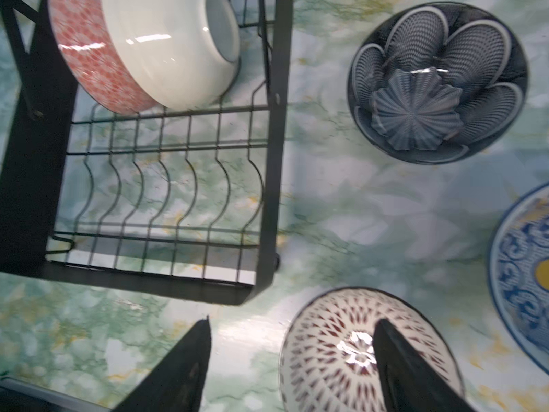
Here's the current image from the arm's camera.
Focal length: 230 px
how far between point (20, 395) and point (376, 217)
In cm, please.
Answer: 45.2 centimeters.
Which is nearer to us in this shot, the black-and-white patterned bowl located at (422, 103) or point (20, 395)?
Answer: The black-and-white patterned bowl located at (422, 103).
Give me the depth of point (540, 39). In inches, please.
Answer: 7.5 inches.
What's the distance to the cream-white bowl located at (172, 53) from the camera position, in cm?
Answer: 17.9 centimeters.
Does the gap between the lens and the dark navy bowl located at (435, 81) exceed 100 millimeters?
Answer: Yes.
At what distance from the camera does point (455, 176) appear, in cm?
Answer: 19.7 centimeters.
